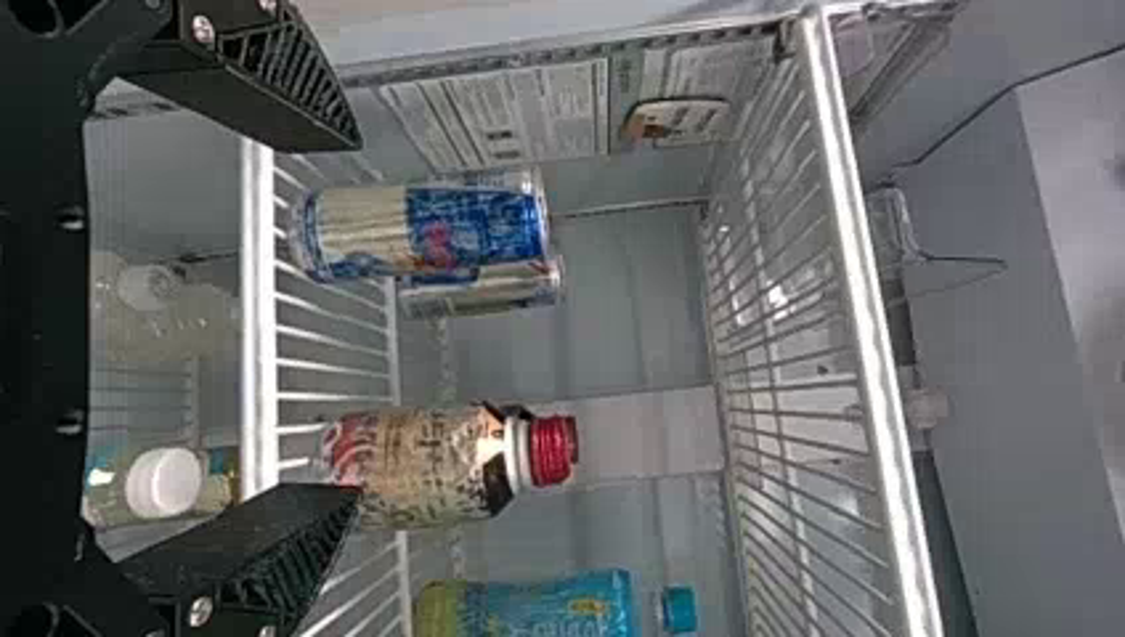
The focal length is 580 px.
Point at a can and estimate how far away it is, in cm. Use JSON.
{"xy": [444, 226], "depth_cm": 29.5}
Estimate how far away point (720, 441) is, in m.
0.570
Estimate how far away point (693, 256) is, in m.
0.612
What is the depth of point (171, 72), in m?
0.113
